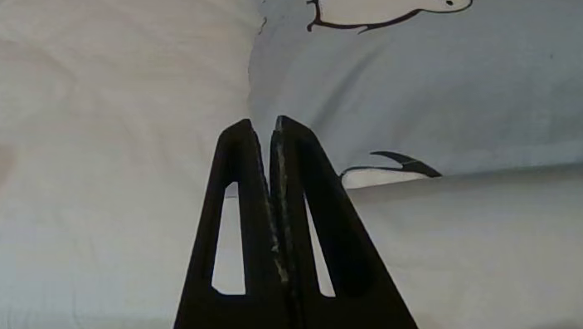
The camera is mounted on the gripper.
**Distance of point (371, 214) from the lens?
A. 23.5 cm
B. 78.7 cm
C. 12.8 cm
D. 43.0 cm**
D.

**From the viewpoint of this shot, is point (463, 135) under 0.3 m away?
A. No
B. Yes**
A.

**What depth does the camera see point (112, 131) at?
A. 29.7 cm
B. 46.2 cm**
B.

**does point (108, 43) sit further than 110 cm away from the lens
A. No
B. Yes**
A.

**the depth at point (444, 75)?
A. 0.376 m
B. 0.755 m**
A.

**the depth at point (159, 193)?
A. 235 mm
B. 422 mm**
B.

